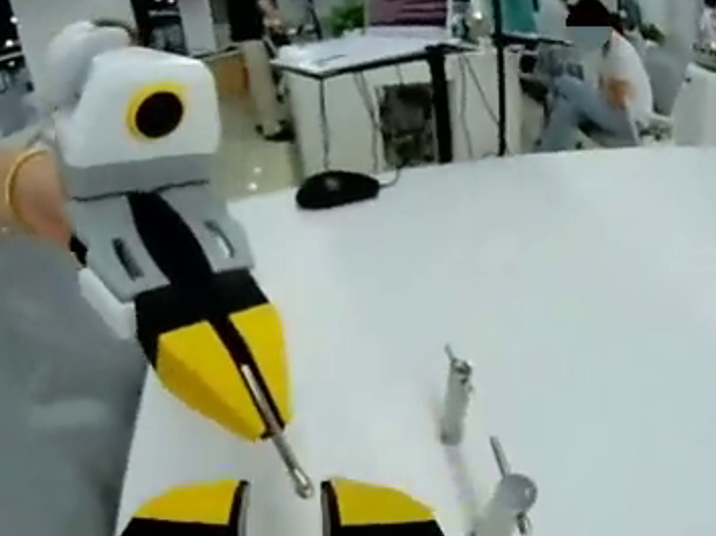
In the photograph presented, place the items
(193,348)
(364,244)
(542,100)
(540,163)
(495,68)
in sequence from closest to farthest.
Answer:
1. (193,348)
2. (364,244)
3. (540,163)
4. (495,68)
5. (542,100)

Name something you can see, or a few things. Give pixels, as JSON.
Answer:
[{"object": "thin steel cotter pin", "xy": [289, 457]}]

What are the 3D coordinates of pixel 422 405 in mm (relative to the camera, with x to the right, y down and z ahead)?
(46, 91, 280)

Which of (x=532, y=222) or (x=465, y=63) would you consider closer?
(x=532, y=222)

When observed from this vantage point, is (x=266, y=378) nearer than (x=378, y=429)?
Yes

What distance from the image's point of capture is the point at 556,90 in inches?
78.41

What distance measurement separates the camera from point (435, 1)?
618 millimetres

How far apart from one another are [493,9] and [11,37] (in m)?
5.010

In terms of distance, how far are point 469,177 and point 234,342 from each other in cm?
51.0

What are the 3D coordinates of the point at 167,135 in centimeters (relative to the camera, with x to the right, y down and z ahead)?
(-8.0, -5.9, 16.7)

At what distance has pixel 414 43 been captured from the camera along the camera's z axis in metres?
0.648

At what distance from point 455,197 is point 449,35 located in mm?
290

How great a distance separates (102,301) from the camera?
14.4 centimetres

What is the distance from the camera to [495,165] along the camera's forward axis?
2.056 ft

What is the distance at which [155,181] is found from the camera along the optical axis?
0.182 meters

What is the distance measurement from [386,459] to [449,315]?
0.145m

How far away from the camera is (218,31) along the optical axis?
4.662m

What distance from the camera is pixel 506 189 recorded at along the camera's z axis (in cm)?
55.1
